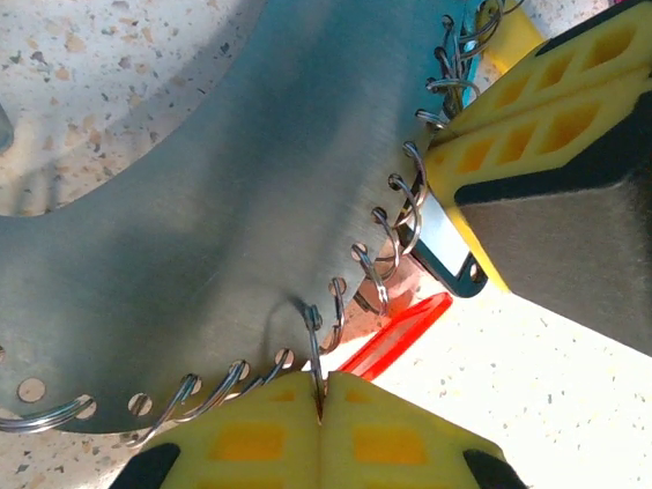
Operator: Which one is closer to the lens, the spot at column 289, row 157 or the spot at column 36, row 229, in this image? Answer in a sentence.
Robot: Of the spot at column 289, row 157 and the spot at column 36, row 229, nearest the camera position is the spot at column 36, row 229.
Operator: Which of the spot at column 646, row 251 and the spot at column 110, row 464 is the camera farther from? Answer in a sentence.
Robot: Comparing the spot at column 110, row 464 and the spot at column 646, row 251, the more distant object is the spot at column 110, row 464.
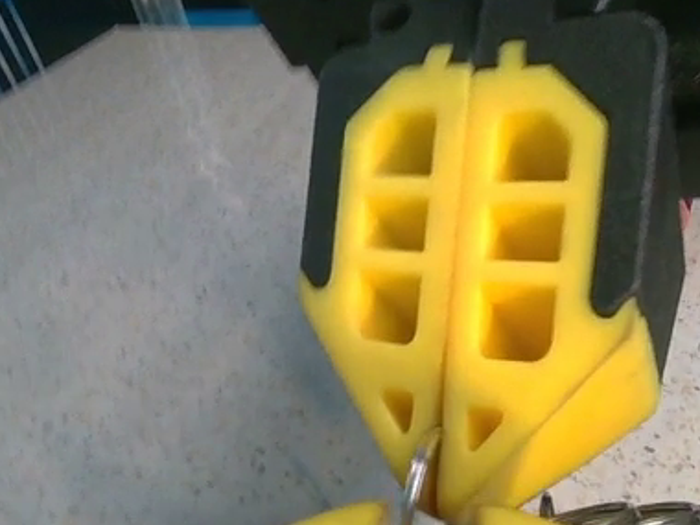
Operator: Which one is closer to the lens, the spot at column 148, row 389 or the spot at column 478, row 135, in this image? Answer in a sentence.
Robot: Of the spot at column 148, row 389 and the spot at column 478, row 135, nearest the camera position is the spot at column 478, row 135.
Operator: Which of the spot at column 478, row 58 and the spot at column 48, row 413 is the camera farther from? Answer in a sentence.
Robot: Comparing the spot at column 48, row 413 and the spot at column 478, row 58, the more distant object is the spot at column 48, row 413.
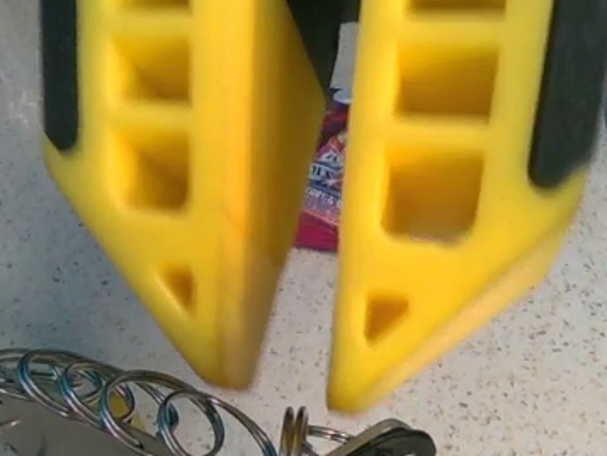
Operator: Which one is closer to the lens, the spot at column 220, row 347 or the spot at column 548, row 417, in this image? Answer in a sentence.
Robot: Of the spot at column 220, row 347 and the spot at column 548, row 417, nearest the camera position is the spot at column 220, row 347.
Operator: Which of the spot at column 65, row 303 and the spot at column 410, row 395 is the camera farther from? Answer in a sentence.
Robot: Comparing the spot at column 410, row 395 and the spot at column 65, row 303, the more distant object is the spot at column 65, row 303.
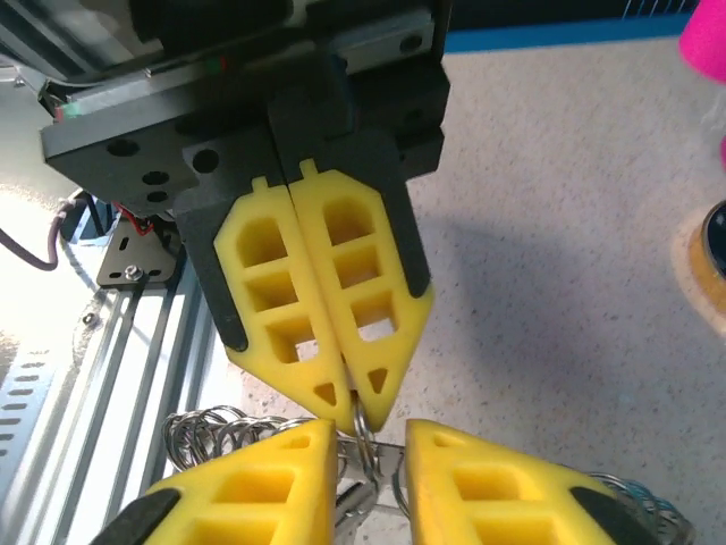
Operator: Which one is closer to the lens, the spot at column 550, row 101 or the spot at column 222, row 371, in this image? Answer in a sentence.
Robot: Of the spot at column 550, row 101 and the spot at column 222, row 371, nearest the camera position is the spot at column 222, row 371.
Operator: Which of the spot at column 255, row 115 and the spot at column 630, row 234 is the camera farther from? Answer in a sentence.
Robot: Comparing the spot at column 630, row 234 and the spot at column 255, row 115, the more distant object is the spot at column 630, row 234.
